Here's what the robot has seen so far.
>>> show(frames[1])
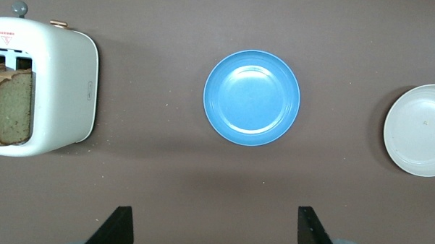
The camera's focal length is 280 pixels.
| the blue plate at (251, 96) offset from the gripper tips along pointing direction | 44 centimetres. |
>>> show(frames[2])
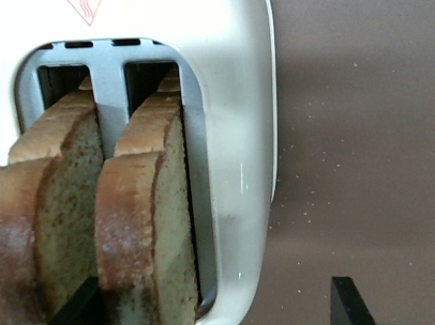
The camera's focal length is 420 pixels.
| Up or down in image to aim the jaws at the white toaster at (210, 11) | Up. |
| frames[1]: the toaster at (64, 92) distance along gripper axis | 32 centimetres. |
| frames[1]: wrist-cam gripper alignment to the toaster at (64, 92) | Left by 28 centimetres, then up by 6 centimetres. |
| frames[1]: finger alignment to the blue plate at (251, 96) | Right by 5 centimetres, then up by 4 centimetres. |
